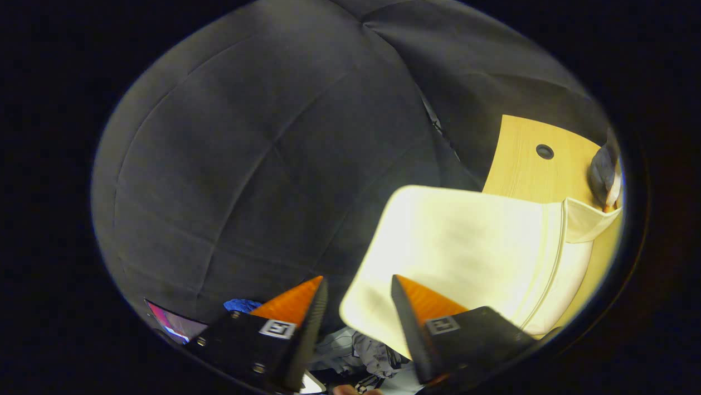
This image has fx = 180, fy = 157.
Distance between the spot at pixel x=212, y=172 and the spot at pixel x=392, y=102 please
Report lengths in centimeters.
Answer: 59.9
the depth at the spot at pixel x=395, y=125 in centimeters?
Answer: 58.9
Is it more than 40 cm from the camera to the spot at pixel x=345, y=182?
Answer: Yes
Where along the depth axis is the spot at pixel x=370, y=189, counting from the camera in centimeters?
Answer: 65.1
